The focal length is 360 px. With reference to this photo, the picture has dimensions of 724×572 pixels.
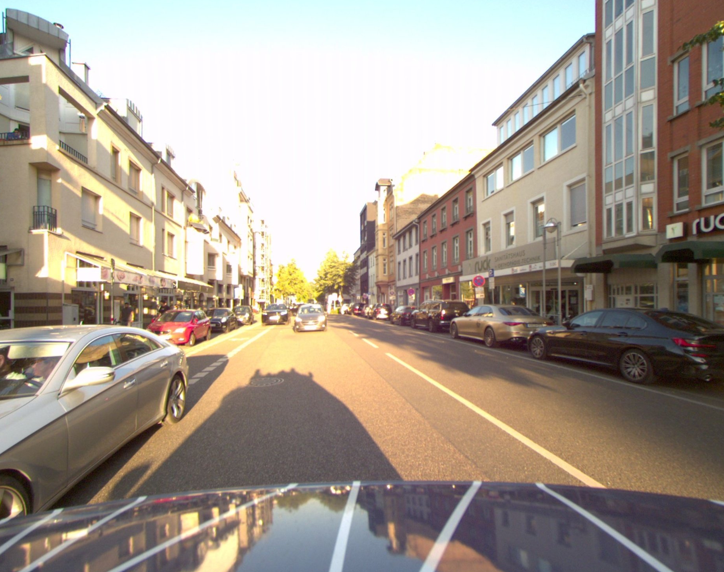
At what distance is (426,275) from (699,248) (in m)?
24.2

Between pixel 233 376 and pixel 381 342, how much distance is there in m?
7.26

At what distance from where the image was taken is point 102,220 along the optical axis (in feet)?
53.0

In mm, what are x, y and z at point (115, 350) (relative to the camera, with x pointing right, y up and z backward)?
(-2672, -705, -3797)

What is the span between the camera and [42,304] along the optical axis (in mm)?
12484

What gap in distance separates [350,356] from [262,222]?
56.7 meters

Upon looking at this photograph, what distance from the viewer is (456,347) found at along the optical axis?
1265 cm

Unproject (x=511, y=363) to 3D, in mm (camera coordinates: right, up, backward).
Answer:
(3987, -2075, -9506)

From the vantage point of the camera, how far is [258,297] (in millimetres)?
62202

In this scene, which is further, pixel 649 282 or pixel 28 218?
pixel 28 218

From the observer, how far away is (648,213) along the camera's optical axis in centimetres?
1306

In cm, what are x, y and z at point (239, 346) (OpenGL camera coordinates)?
(-486, -242, -1398)

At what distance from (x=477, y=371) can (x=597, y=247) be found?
28.4 feet

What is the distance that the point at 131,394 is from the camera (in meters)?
3.59

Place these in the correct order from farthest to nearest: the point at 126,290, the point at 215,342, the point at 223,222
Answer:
the point at 223,222 > the point at 126,290 > the point at 215,342

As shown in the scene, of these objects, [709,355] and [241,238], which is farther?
[241,238]

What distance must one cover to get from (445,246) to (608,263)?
59.3 ft

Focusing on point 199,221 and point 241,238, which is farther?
point 241,238

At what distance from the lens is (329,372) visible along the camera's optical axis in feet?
26.9

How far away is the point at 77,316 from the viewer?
13.2 metres

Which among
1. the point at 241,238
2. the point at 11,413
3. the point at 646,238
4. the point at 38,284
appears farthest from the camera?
the point at 241,238

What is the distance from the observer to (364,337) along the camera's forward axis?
53.5 ft

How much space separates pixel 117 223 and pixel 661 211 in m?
21.9
